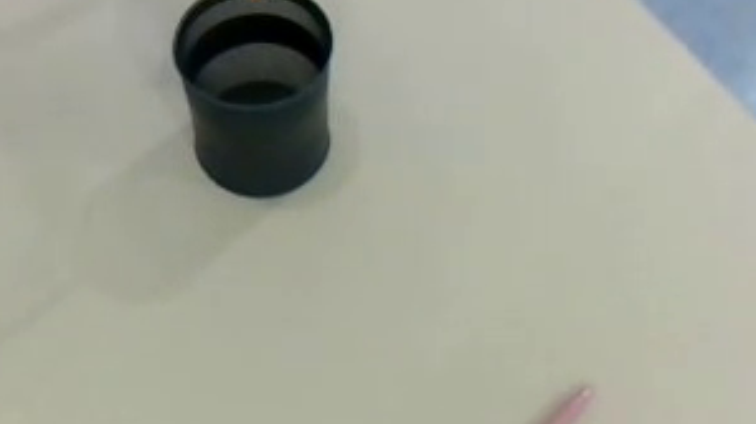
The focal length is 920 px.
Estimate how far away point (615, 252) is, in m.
0.508
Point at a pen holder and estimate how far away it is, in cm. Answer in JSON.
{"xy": [249, 54], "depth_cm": 51.2}
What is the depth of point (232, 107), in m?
0.455
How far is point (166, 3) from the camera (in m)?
0.600
